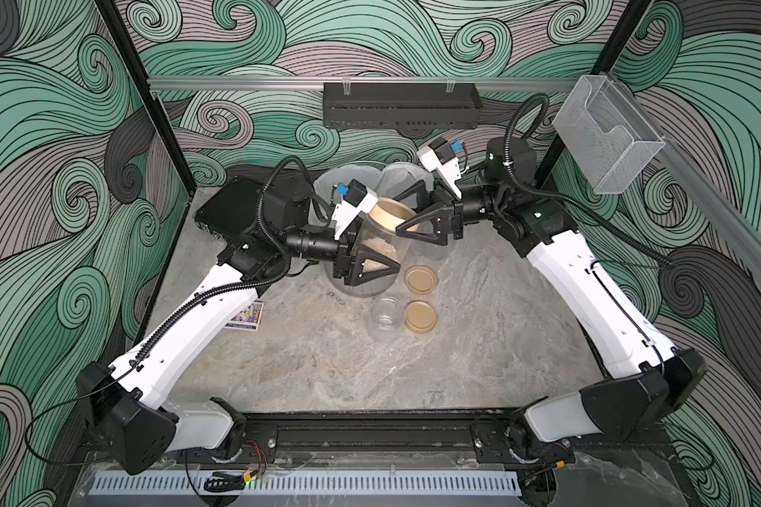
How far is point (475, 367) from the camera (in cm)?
85.4
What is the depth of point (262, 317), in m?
0.928
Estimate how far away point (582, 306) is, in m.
0.459
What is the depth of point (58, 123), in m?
0.703
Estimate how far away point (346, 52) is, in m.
0.917
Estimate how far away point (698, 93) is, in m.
0.699
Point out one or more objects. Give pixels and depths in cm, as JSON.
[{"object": "small colourful card box", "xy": [250, 319], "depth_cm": 91.1}]
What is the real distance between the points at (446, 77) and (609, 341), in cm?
74.9
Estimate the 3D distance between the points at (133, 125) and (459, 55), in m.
0.874
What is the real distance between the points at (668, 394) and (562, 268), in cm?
16.2
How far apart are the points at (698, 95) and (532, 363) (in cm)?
65.3
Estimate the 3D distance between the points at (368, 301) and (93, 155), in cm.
73.7
